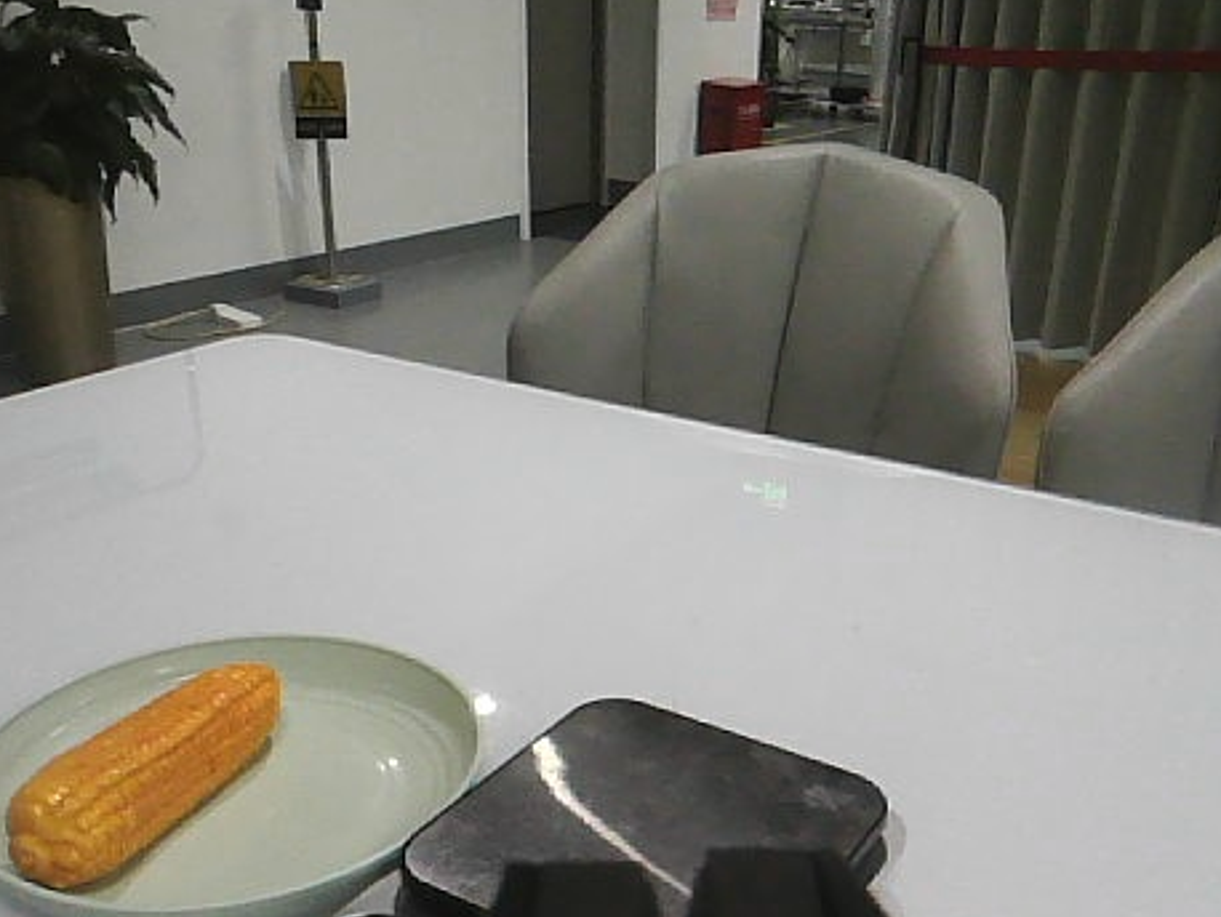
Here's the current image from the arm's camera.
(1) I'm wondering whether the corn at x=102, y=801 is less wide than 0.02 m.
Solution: no
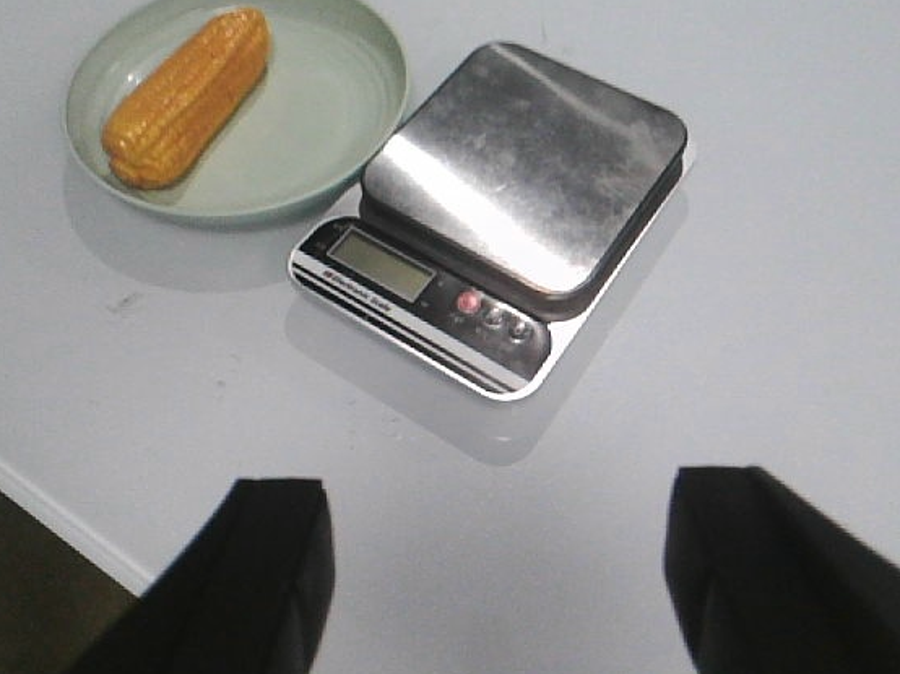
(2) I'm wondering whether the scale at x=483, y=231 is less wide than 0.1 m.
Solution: no
